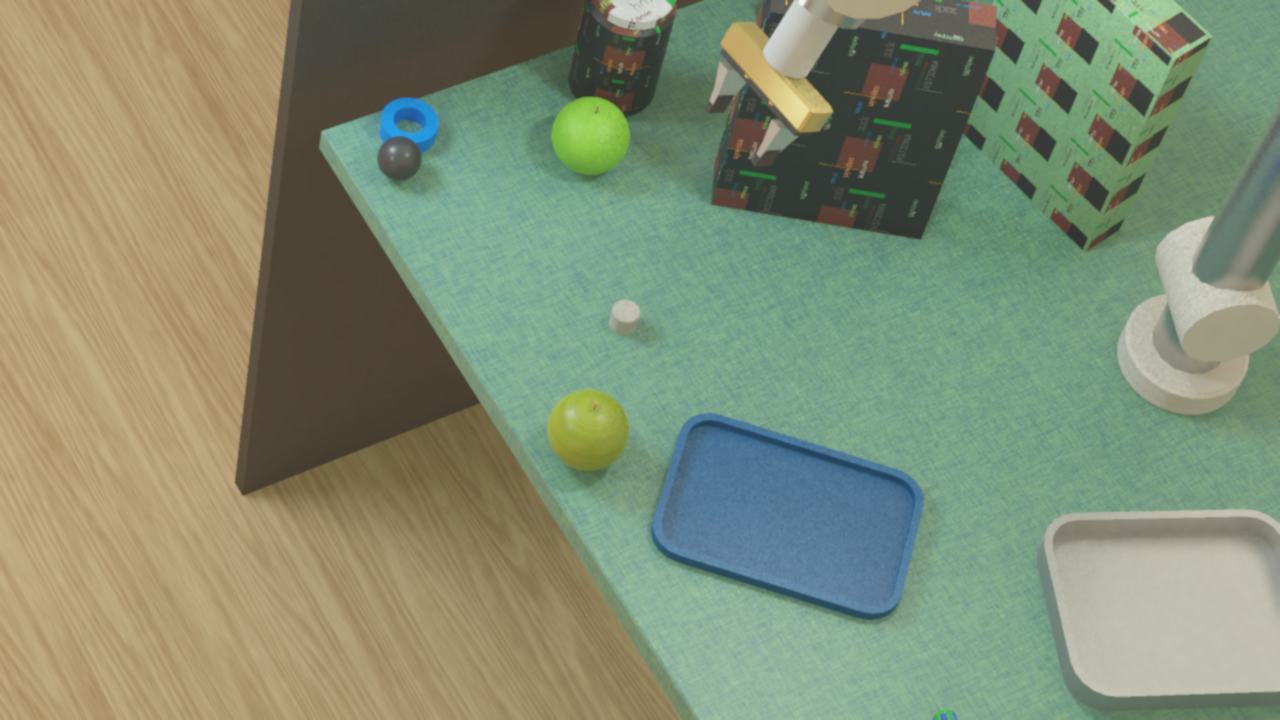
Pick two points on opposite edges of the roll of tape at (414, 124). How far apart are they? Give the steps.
Physical size ≈ 5.5 cm
Edges: (381, 115), (436, 130)
Size in the image = √((436 − 381)² + (130 − 115)²) = 57 px
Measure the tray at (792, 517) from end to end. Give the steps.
Physical size ≈ 23.3 cm
Edges: (665, 478), (911, 554)
Size in the image = √((911 − 665)² + (554 − 478)²) = 257 px
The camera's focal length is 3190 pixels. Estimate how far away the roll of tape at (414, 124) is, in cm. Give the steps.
Depth = focal length × physical size ÷ size in the image = 3190 × 5.5 ÷ 57 = 307.8 cm
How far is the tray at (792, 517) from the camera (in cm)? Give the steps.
Depth = focal length × physical size ÷ size in the image = 3190 × 23.3 ÷ 257 = 289.2 cm
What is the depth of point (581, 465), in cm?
286.4
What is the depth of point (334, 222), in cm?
330.8
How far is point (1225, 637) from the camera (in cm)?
290.6
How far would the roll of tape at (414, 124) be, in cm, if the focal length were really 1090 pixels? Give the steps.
Depth = focal length × physical size ÷ size in the image = 1090 × 5.5 ÷ 57 = 105.2 cm
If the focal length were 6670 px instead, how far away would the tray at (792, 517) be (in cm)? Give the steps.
Depth = focal length × physical size ÷ size in the image = 6670 × 23.3 ÷ 257 = 604.7 cm
